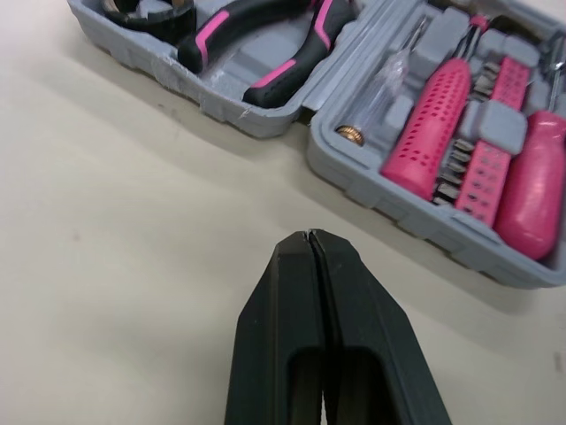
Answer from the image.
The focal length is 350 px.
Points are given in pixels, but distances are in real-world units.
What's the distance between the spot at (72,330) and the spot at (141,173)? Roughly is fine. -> 6 cm.
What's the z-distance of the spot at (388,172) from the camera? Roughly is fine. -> 14 cm.
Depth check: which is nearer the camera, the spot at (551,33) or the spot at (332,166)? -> The spot at (332,166).
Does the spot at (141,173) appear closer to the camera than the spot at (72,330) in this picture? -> Nope.
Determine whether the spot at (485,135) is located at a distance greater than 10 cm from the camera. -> Yep.
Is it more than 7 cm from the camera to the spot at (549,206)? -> Yep.
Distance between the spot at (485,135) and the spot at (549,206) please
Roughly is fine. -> 4 cm.
